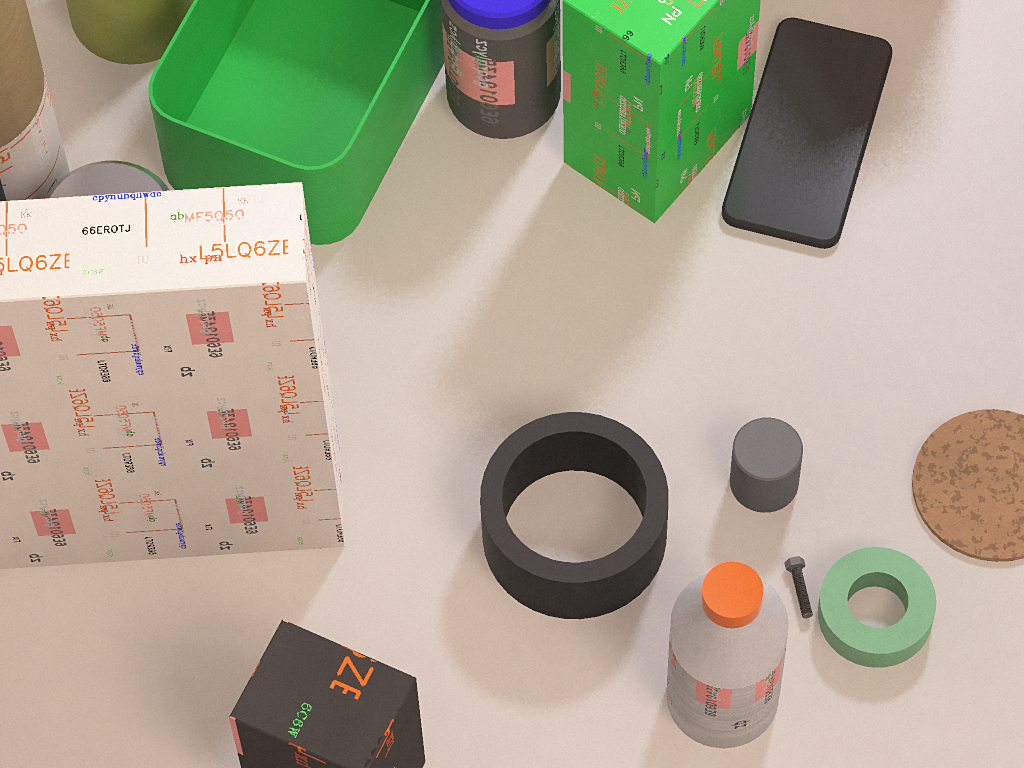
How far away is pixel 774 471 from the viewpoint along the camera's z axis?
6.020 ft

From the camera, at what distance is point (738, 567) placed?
5.595ft

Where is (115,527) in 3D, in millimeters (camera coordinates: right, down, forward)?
(-208, 75, 1825)

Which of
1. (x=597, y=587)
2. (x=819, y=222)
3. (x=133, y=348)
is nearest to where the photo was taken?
(x=133, y=348)

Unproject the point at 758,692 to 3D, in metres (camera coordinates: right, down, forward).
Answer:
(0.124, 0.155, 1.751)

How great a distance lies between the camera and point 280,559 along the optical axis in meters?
1.86

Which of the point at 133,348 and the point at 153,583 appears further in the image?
the point at 153,583

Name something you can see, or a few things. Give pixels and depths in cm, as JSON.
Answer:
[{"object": "bolt", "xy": [799, 584], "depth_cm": 184.3}]

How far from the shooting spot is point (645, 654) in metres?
1.83

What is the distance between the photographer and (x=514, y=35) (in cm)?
188.1

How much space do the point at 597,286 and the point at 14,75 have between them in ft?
1.18

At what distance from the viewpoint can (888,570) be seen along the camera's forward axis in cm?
183.3

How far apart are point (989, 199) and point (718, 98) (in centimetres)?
16.8

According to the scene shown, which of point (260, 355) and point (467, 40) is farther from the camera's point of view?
point (467, 40)

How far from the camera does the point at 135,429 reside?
1725 millimetres

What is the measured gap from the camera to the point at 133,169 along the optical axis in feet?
6.06

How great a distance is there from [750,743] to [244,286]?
1.306ft

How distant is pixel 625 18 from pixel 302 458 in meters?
0.29
